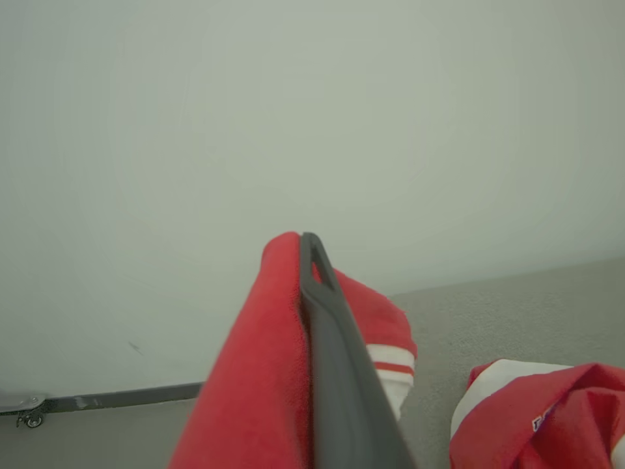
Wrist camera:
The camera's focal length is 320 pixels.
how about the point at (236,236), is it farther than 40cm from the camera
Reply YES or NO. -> YES
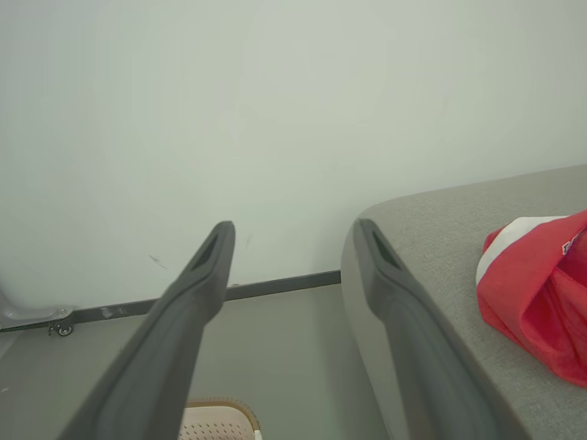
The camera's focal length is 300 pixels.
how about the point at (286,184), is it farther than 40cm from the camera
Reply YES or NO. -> YES
